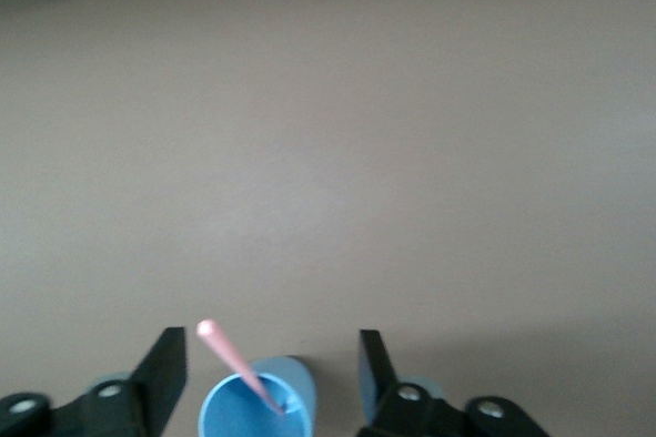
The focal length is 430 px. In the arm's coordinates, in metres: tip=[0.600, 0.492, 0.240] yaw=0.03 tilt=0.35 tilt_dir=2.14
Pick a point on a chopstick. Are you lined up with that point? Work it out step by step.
Chopstick: at (236, 363)
Spot straight below the gripper: (337, 302)
Offset right in the image ≈ -0.038 m
Offset up in the image ≈ -0.020 m
Image right, in the arm's axes = (cos(yaw), sin(yaw)) = (cos(0.03), sin(0.03)) = (1.000, 0.030)
Image up, in the arm's axes = (-sin(yaw), cos(yaw)) = (-0.030, 1.000)
Move = offset right × image right + offset up × image up = -0.038 × (1.000, 0.030) + (-0.020) × (-0.030, 1.000) = (-0.037, -0.021) m
Goal = tip + move = (0.600, 0.492) + (-0.037, -0.021) = (0.563, 0.471) m
Distance to move = √((-0.037)² + (-0.021)²) = 0.043 m
Lined up (within 0.02 m)? 0.043 ≥ 0.02, so no
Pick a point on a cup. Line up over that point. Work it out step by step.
Cup: at (258, 436)
Spot straight below the gripper: (337, 302)
Offset right in the image ≈ -0.059 m
Offset up in the image ≈ -0.098 m
Image right, in the arm's axes = (cos(yaw), sin(yaw)) = (cos(0.03), sin(0.03)) = (1.000, 0.030)
Image up, in the arm's axes = (-sin(yaw), cos(yaw)) = (-0.030, 1.000)
Move = offset right × image right + offset up × image up = -0.059 × (1.000, 0.030) + (-0.098) × (-0.030, 1.000) = (-0.056, -0.100) m
Goal = tip + move = (0.600, 0.492) + (-0.056, -0.100) = (0.544, 0.392) m
Distance to move = √((-0.056)² + (-0.100)²) = 0.115 m
Lined up before the move (within 0.02 m)? 0.115 ≥ 0.02, so no
